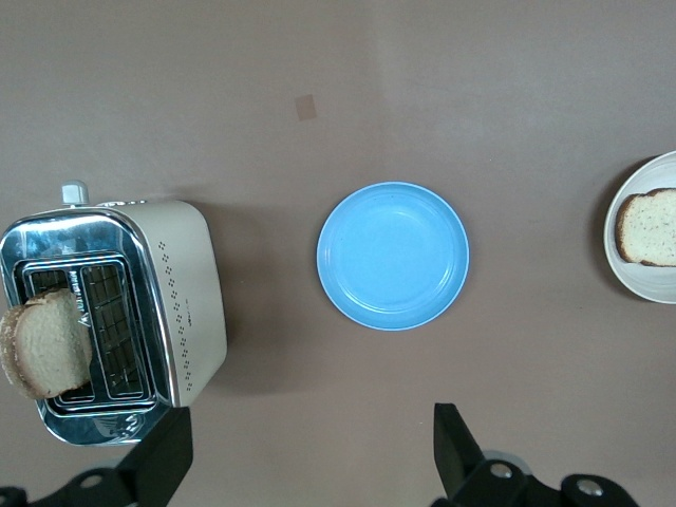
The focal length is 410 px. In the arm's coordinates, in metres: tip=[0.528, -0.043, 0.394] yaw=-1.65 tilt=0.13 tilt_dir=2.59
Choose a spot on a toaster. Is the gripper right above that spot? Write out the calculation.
Toaster: at (134, 261)
Where the gripper would land: (350, 245)
Error right in the image ≈ -0.199 m
Error up in the image ≈ 0.016 m (measured parallel to the ground, though from here the point appears below the landing spot)
Image right, in the arm's axes = (cos(yaw), sin(yaw)) = (cos(-1.65), sin(-1.65)) = (-0.079, -0.997)
Image up, in the arm's axes = (-sin(yaw), cos(yaw)) = (0.997, -0.079)
Move = error right · image right + error up · image up = -0.199 · (-0.079, -0.997) + 0.016 · (0.997, -0.079) = (0.032, 0.197) m
Goal = tip + move = (0.528, -0.043) + (0.032, 0.197) = (0.560, 0.154) m
Distance to move = √(0.032² + 0.197²) = 0.200 m
Lined up (within 0.02 m)? 0.200 ≥ 0.02, so no
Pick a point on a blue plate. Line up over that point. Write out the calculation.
Blue plate: at (393, 248)
Where the gripper would land: (350, 245)
Error right in the image ≈ 0.058 m
Error up in the image ≈ -0.004 m
Image right, in the arm's axes = (cos(yaw), sin(yaw)) = (cos(-1.65), sin(-1.65)) = (-0.079, -0.997)
Image up, in the arm's axes = (-sin(yaw), cos(yaw)) = (0.997, -0.079)
Move = error right · image right + error up · image up = 0.058 · (-0.079, -0.997) + (-0.004) · (0.997, -0.079) = (-0.009, -0.058) m
Goal = tip + move = (0.528, -0.043) + (-0.009, -0.058) = (0.519, -0.101) m
Distance to move = √((-0.009)² + (-0.058)²) = 0.059 m
Lined up to begin with (within 0.02 m)? 0.059 ≥ 0.02, so no
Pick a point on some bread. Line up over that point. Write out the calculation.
Bread: at (45, 345)
Where the gripper would land: (350, 245)
Error right in the image ≈ -0.283 m
Error up in the image ≈ -0.061 m
Image right, in the arm's axes = (cos(yaw), sin(yaw)) = (cos(-1.65), sin(-1.65)) = (-0.079, -0.997)
Image up, in the arm's axes = (-sin(yaw), cos(yaw)) = (0.997, -0.079)
Move = error right · image right + error up · image up = -0.283 · (-0.079, -0.997) + (-0.061) · (0.997, -0.079) = (-0.038, 0.287) m
Goal = tip + move = (0.528, -0.043) + (-0.038, 0.287) = (0.490, 0.244) m
Distance to move = √((-0.038)² + 0.287²) = 0.290 m
Lined up to begin with (within 0.02 m)? 0.290 ≥ 0.02, so no
